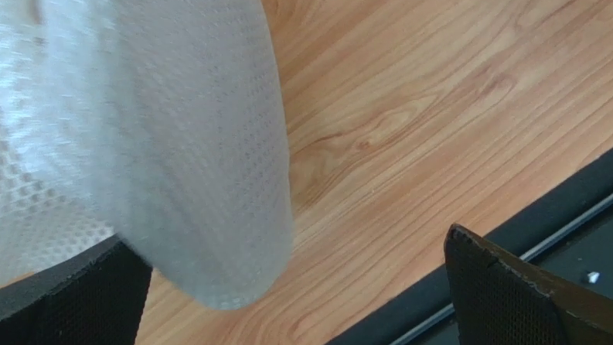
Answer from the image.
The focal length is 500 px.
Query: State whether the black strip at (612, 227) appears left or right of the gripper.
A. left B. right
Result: B
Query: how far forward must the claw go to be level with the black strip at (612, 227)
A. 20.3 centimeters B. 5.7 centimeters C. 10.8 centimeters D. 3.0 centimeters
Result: B
